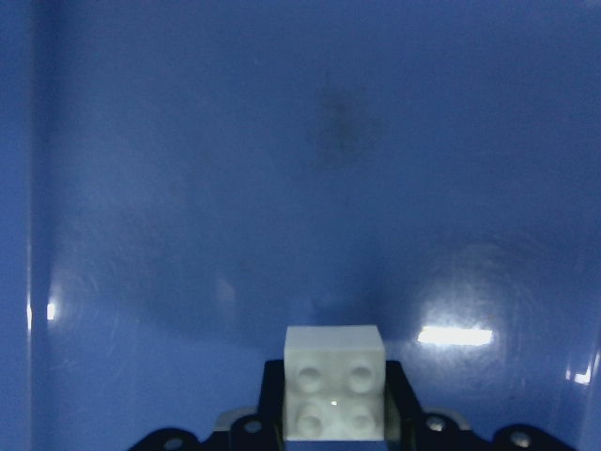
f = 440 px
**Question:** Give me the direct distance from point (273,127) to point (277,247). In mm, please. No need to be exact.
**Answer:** 46 millimeters.

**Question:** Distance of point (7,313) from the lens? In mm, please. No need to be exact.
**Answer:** 161 millimeters.

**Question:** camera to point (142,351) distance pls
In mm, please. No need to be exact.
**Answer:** 176 millimeters.

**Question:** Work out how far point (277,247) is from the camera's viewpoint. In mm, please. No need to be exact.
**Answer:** 169 millimeters.

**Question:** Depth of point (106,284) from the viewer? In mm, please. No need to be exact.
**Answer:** 172 millimeters.

